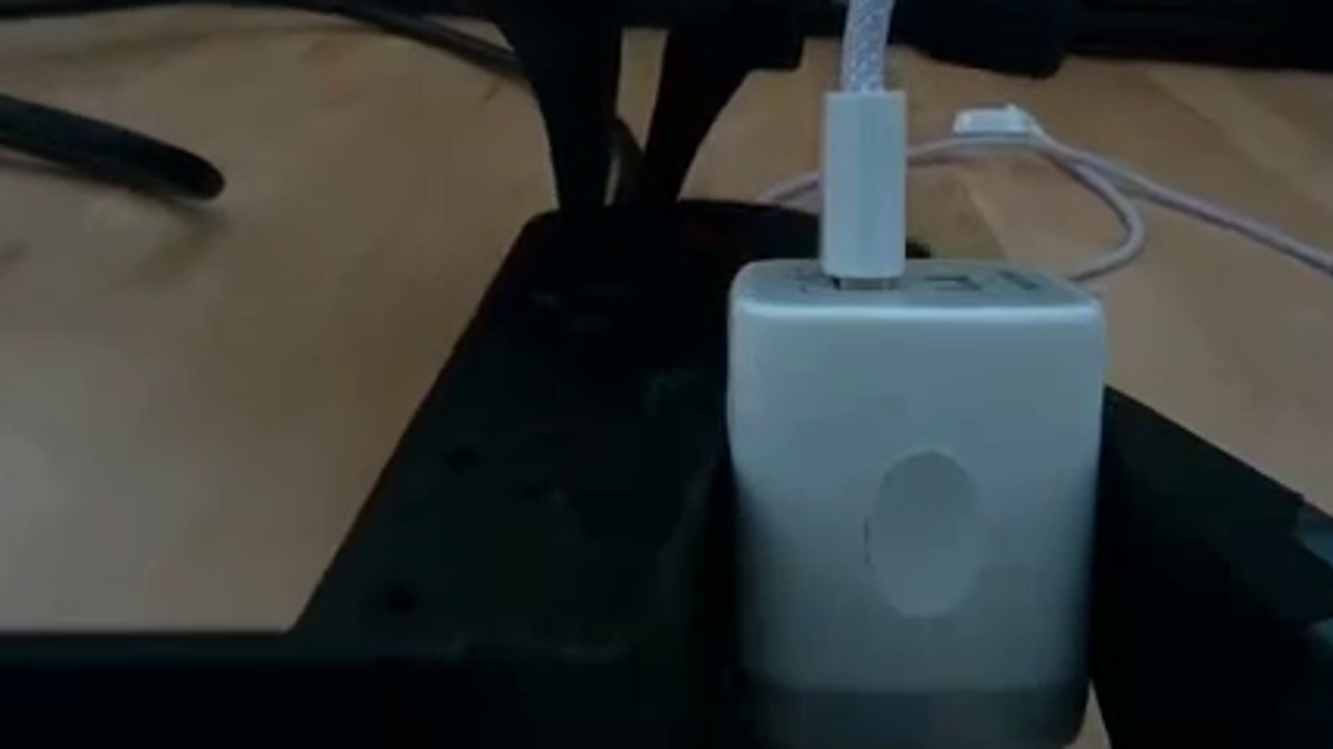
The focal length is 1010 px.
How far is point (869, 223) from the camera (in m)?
0.086
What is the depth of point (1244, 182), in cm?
37.6
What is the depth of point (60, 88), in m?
0.349
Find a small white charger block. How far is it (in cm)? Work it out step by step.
Pixel: (916, 382)
Edges: (738, 510), (1094, 510)
Span in pixels = 1094 - 738 = 356 px
Actual span ≈ 2.9 cm
Distance = focal length × actual span / span in pixels = 1010 × 2.9 / 356 = 8.2 cm
